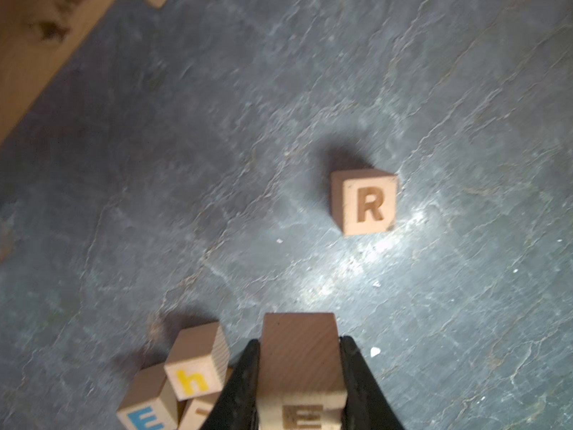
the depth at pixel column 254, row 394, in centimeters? 7.9cm
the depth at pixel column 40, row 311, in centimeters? 17.0cm
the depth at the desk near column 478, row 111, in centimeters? 14.5cm
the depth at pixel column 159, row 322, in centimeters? 17.7cm
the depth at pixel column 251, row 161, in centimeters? 14.8cm
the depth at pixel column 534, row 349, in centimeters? 20.5cm
